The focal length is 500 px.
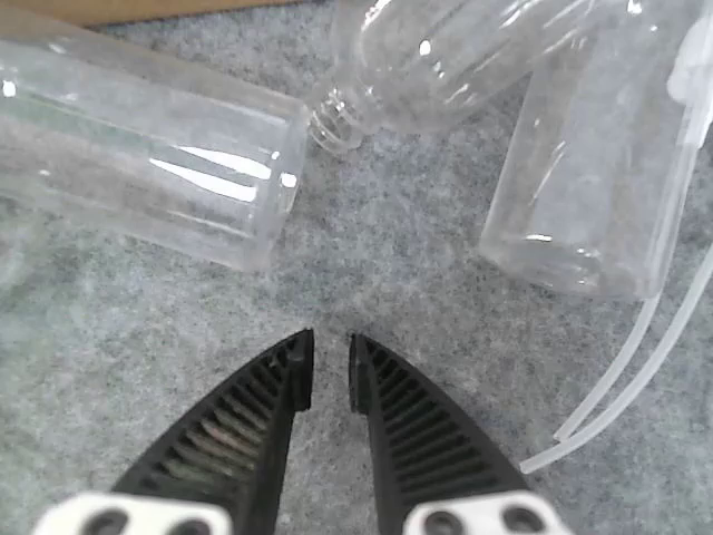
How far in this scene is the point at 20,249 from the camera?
5.27 inches

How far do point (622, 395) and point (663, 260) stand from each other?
40 mm

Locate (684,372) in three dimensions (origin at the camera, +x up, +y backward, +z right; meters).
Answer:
(-0.029, -0.141, 0.089)

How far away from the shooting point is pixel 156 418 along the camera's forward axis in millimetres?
133

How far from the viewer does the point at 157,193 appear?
13.6cm

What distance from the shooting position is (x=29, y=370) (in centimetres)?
13.2

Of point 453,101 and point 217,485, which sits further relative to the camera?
point 453,101

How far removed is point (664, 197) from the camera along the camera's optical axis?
0.144m

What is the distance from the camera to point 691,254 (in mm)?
144

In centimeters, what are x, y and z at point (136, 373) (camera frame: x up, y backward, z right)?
(-2.8, -13.3, -6.1)

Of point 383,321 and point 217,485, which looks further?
point 383,321

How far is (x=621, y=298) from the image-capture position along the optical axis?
14.1 centimetres

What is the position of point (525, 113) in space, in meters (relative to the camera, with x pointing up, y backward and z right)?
(0.044, -0.144, 0.045)

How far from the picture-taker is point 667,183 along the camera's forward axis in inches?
5.70

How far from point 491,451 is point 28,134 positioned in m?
0.141

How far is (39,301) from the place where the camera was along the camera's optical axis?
0.437 feet

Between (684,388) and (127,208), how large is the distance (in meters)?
0.161

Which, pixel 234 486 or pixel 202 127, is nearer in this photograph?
pixel 234 486

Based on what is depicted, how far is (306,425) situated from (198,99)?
3.67 inches

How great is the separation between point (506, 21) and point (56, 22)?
0.126 m

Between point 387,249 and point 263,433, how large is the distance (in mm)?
65
